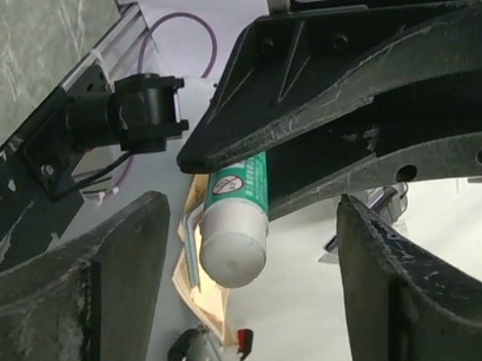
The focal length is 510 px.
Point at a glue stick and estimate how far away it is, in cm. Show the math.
Pixel: (233, 225)
Endpoints: (203, 220), (266, 220)
Size in the image = 266 − 203 = 63 px
Actual size ≈ 1.7 cm
Depth = focal length × actual size / size in the image = 510 × 1.7 / 63 = 13.8 cm
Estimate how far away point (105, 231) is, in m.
0.108
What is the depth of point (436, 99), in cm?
20.5
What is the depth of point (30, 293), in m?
0.076
